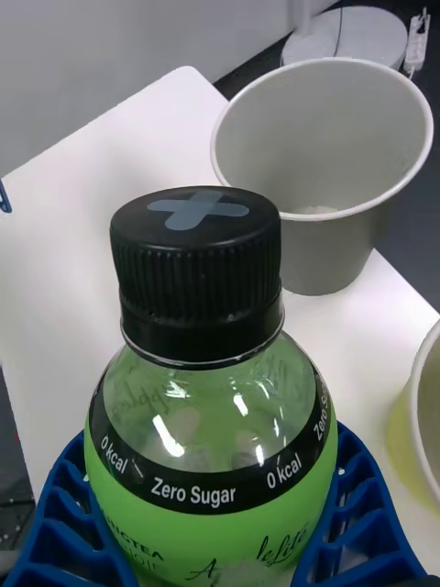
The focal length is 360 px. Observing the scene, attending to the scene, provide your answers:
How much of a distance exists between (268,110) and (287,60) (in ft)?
5.537

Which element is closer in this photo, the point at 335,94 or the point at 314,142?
the point at 335,94

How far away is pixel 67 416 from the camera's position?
0.531 meters

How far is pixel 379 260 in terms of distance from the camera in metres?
0.522

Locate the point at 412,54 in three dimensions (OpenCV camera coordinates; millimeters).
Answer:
(883, -1088, 1602)

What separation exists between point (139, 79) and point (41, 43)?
439mm

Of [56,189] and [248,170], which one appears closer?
[248,170]

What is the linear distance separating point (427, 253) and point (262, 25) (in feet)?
4.657

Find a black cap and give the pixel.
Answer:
[195, 248]

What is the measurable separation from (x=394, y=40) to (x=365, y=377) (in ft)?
6.124

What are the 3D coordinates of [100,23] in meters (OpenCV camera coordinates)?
(-0.451, -1.061, 1.383)

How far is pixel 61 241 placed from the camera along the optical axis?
68.1cm

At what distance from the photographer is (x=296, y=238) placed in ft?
1.167

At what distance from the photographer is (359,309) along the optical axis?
49.9cm

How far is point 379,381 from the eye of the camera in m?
0.457

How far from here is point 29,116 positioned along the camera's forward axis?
1500 mm

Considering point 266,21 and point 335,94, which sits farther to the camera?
point 266,21

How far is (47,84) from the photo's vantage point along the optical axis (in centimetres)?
144.3
